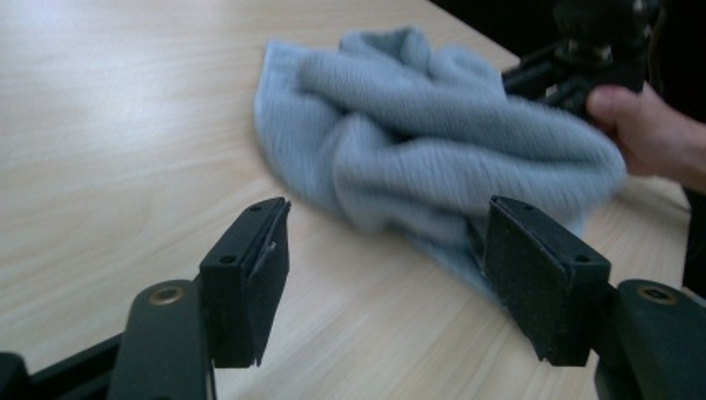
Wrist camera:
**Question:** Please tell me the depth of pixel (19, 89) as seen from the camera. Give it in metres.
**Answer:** 0.195 m

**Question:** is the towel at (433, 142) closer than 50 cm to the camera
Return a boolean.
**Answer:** true

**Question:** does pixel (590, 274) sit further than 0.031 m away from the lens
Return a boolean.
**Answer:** true

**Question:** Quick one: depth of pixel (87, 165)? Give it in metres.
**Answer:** 0.177 m

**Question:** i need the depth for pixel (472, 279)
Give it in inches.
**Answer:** 8.3 in

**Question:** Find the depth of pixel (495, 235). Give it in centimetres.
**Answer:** 9.5 cm

